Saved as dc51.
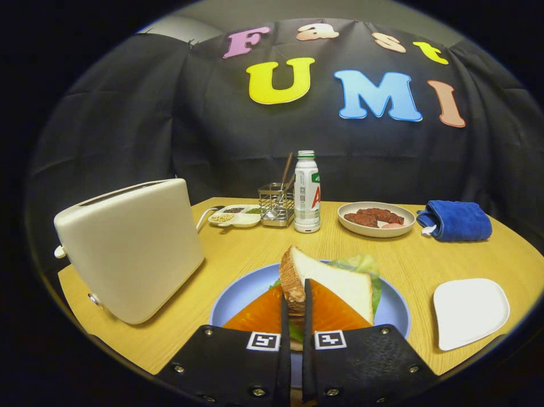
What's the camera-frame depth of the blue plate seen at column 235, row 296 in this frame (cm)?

20.4 cm.

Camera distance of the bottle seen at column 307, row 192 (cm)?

39.9 cm.

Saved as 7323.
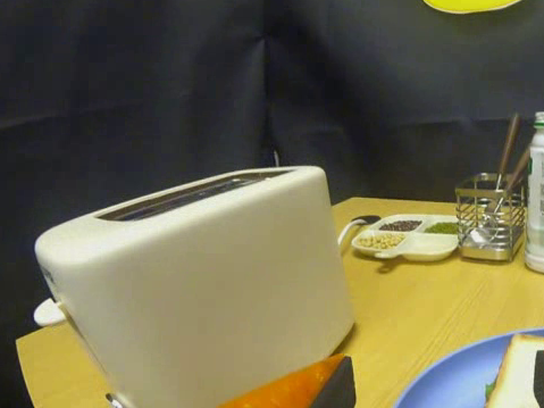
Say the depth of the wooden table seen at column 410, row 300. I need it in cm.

36.5 cm.

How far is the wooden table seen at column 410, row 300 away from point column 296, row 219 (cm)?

19.2 cm.

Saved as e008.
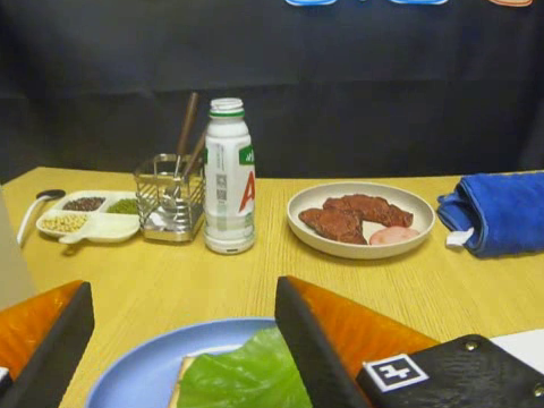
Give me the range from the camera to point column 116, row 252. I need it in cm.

45.1 cm.

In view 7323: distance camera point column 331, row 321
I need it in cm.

29.8 cm.

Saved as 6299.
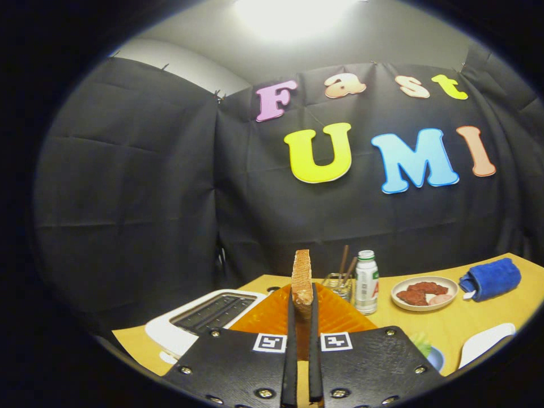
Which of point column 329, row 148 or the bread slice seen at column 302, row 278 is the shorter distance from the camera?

The bread slice seen at column 302, row 278.

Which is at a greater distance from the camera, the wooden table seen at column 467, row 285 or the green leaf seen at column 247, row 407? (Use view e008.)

The wooden table.

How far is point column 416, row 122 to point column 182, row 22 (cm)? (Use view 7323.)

67.1 cm.

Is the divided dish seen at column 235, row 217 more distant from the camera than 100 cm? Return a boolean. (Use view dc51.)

False

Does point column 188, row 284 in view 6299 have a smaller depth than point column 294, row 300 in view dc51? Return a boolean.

False

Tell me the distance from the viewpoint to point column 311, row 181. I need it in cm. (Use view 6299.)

78.1 cm.

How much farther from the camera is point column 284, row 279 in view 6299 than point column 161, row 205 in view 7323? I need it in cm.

45.4 cm.

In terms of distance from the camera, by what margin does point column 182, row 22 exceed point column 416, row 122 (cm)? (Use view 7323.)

11.5 cm.

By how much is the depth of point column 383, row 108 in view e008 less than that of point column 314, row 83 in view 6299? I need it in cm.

13.0 cm.

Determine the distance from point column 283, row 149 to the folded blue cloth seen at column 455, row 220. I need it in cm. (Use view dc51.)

65.0 cm.

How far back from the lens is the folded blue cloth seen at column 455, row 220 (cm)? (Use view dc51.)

26.1 cm.

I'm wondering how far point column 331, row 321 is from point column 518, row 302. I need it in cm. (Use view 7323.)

19.2 cm.

